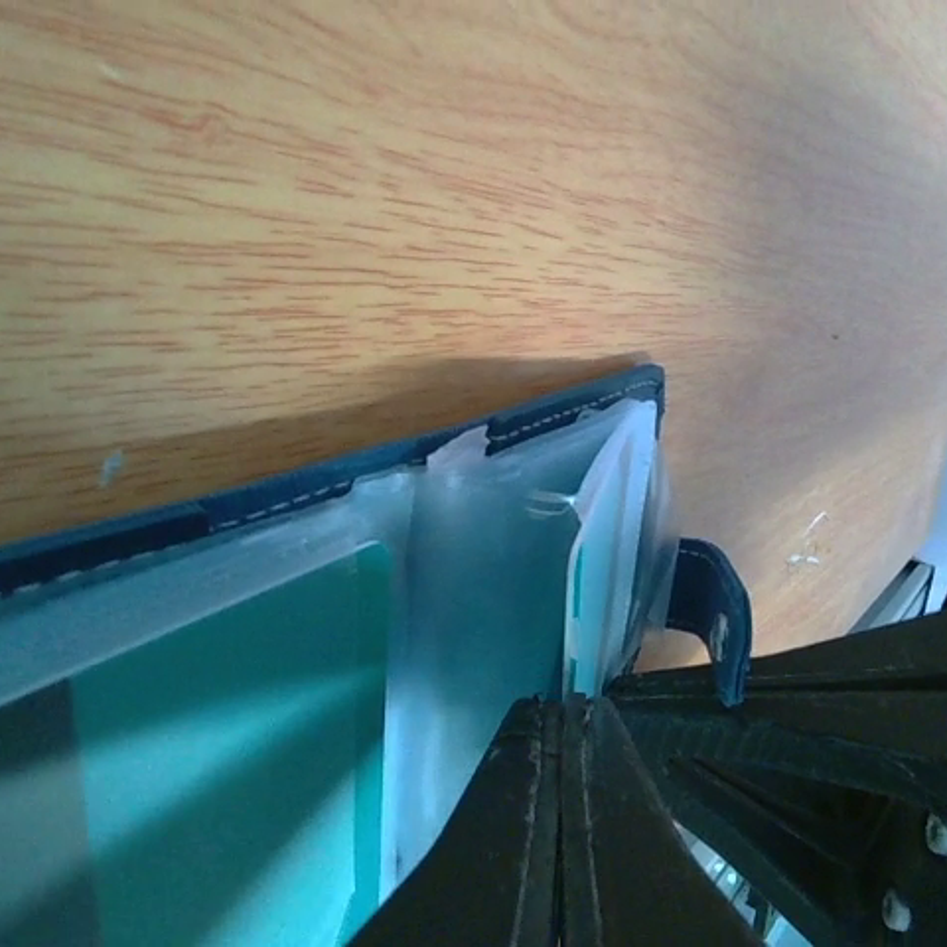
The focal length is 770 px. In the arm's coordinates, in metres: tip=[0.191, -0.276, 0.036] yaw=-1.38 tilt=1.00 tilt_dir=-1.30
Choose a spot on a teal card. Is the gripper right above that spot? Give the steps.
Teal card: pixel (247, 730)
Where the gripper would land: (457, 693)
Offset right in the picture ≈ -0.028 m
Offset up in the picture ≈ 0.010 m (as if seen from straight overhead; perspective puts the point's pixel below the landing spot)
Picture right, in the arm's axes = (cos(yaw), sin(yaw)) = (cos(-1.38), sin(-1.38)) = (0.190, -0.982)
Picture up, in the arm's axes = (-sin(yaw), cos(yaw)) = (0.982, 0.190)
Move = offset right * picture right + offset up * picture up = -0.028 * (0.190, -0.982) + 0.010 * (0.982, 0.190) = (0.005, 0.029) m
Target = tip + move = (0.191, -0.276) + (0.005, 0.029) = (0.196, -0.247) m
Distance to move = sqrt(0.005^2 + 0.029^2) = 0.029 m
Lined up (within 0.02 m)? 0.029 >= 0.02, so no
